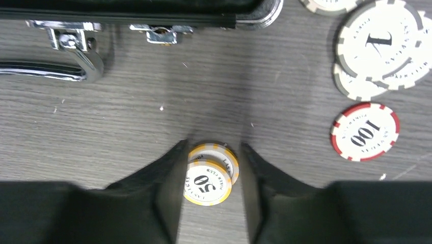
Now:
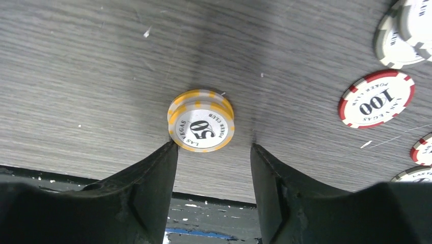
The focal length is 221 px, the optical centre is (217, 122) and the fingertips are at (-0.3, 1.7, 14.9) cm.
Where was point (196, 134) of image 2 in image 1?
[200, 188]
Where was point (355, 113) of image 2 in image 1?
[349, 145]
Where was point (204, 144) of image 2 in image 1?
[208, 197]
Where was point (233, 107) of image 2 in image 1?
[236, 155]
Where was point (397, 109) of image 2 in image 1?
[391, 137]
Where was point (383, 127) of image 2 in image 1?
[390, 158]
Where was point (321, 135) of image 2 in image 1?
[327, 173]
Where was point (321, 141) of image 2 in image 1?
[331, 179]
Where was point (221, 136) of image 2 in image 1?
[221, 188]
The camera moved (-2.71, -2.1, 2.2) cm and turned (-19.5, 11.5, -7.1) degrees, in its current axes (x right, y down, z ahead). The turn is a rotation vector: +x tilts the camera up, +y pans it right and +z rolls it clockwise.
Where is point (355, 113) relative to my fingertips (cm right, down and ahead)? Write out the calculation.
Same point in image 1: (349, 145)
Lens distortion: small
Without the rotation = (349, 145) rotated by (19.5, -11.5, 7.1) degrees = (297, 83)
Disparity in x = 297 - 355 = -58 px
Pixels from centre = 297 - 217 = 80 px
Depth = (focal length * move right - pixels from centre * move ahead) / disparity = (221 * (-2.71) - 80 * 2.2) / (-58) = (-598.91 - 176) / (-58) = -774.91 / (-58) = 13.4 cm
Right of the camera = (x - centre x) * depth / focal length = (355 - 217) * 13.4 / 221 = 8.4 cm
Down from the camera = (y - centre y) * depth / focal length = (113 - 122) * 13.4 / 221 = -0.5 cm
Offset = (right, down, depth) - fingertips = (8.4, -0.5, 13.4) - (-0.3, 1.7, 14.9) = (8.7, -2.2, -1.5) cm
Between the fingers? no
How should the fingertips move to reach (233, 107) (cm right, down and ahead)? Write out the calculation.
Same point in image 1: (236, 155)
Lens distortion: small
Without the rotation = (236, 155) rotated by (19.5, -11.5, 7.1) degrees = (192, 78)
Disparity in x = 192 - 233 = -41 px
Pixels from centre = 192 - 217 = -25 px
Depth = (focal length * move right - pixels from centre * move ahead) / disparity = (221 * (-2.71) - (-25) * 2.2) / (-41) = (-598.91 - (-55)) / (-41) = -543.91 / (-41) = 13.3 cm
Right of the camera = (x - centre x) * depth / focal length = (233 - 217) * 13.3 / 221 = 1.0 cm
Down from the camera = (y - centre y) * depth / focal length = (107 - 122) * 13.3 / 221 = -0.9 cm
Offset = (right, down, depth) - fingertips = (1.0, -0.9, 13.3) - (-0.3, 1.7, 14.9) = (1.3, -2.6, -1.6) cm
Between the fingers? no
